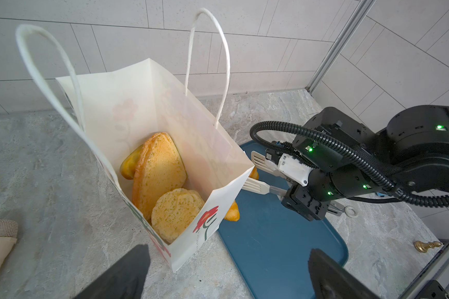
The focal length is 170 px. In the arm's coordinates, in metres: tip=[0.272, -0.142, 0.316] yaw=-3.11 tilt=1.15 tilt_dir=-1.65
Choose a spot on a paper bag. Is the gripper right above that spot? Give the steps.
Paper bag: at (140, 109)
Spot straight below the gripper: (190, 288)
Gap right in the picture: about -0.120 m
Gap up in the picture: about 0.212 m
Picture right, in the arm's axes = (cos(yaw), sin(yaw)) = (cos(-3.11), sin(-3.11)) = (-1.000, -0.032)
Picture up, in the arm's axes = (-sin(yaw), cos(yaw)) = (0.032, -1.000)
Move = gap right * picture right + gap up * picture up = -0.120 * (-1.000, -0.032) + 0.212 * (0.032, -1.000) = (0.127, -0.208) m
Target = tip + move = (0.272, -0.142) + (0.127, -0.208) = (0.399, -0.350) m
Distance to move = sqrt(0.127^2 + (-0.208)^2) = 0.244 m
Lined up (within 0.02 m)? 0.244 >= 0.02, so no
